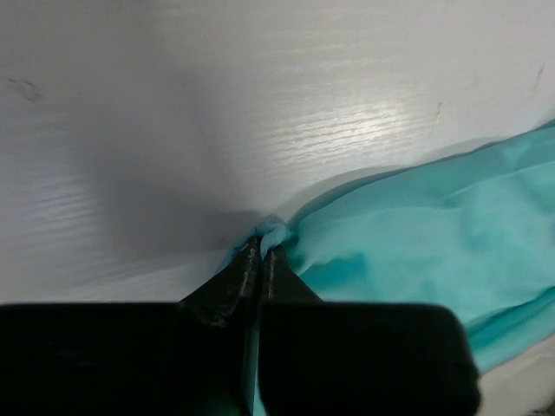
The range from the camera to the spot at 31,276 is 11.7 cm.
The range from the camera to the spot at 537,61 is 16.4 cm.
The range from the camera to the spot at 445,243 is 19.6 cm.
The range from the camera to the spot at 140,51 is 9.5 cm.
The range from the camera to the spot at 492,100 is 16.5 cm.
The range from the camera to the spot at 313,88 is 12.3 cm.
